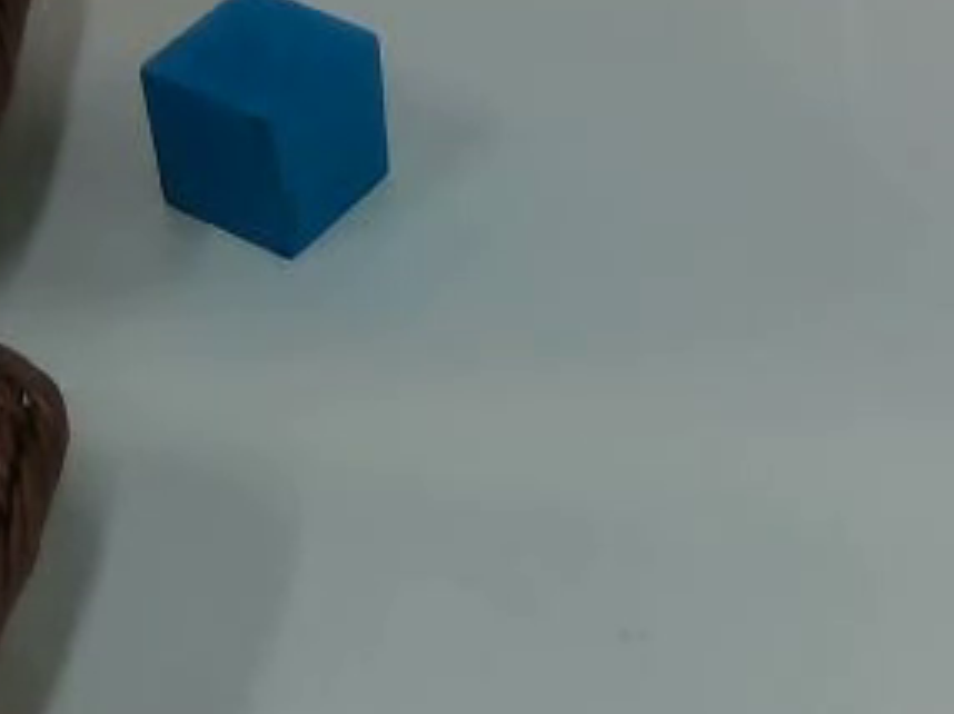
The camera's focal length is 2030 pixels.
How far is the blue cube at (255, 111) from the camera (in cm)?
59.1
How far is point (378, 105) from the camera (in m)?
0.588
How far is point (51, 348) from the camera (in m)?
0.567
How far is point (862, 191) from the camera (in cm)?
59.3
